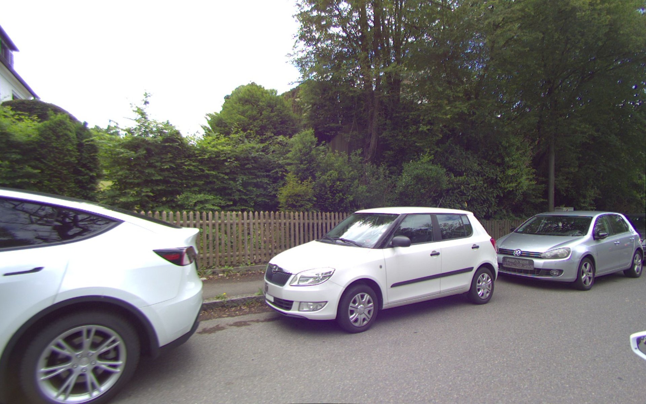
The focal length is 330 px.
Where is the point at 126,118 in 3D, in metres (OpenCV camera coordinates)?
(-4.18, -1.74, 6.96)

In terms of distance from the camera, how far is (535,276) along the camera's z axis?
635cm

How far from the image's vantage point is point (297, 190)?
739cm

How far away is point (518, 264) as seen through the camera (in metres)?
6.58

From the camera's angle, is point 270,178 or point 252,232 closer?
point 252,232

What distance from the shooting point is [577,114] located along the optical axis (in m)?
10.8

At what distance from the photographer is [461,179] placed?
9.89m

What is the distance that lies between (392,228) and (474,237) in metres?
1.69

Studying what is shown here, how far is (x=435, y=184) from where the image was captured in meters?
9.38

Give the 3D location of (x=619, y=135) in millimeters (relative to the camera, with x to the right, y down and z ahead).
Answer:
(12030, -2715, 13566)

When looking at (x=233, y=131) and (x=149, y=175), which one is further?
(x=233, y=131)

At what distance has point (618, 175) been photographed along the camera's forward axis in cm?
1710

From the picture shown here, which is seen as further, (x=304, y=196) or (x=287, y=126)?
(x=287, y=126)

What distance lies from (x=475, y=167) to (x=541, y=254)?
408cm

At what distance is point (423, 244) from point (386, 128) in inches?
242

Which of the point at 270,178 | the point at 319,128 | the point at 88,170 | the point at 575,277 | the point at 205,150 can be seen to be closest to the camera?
the point at 575,277

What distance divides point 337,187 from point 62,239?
18.8ft

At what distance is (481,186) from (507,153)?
137cm

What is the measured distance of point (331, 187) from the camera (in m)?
7.67

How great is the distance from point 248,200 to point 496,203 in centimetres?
831

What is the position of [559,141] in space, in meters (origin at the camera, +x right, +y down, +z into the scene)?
(8.00, -2.05, 11.32)

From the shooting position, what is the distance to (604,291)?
19.7ft

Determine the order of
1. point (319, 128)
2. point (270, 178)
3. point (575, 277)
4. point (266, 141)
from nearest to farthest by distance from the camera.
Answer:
point (575, 277), point (270, 178), point (266, 141), point (319, 128)
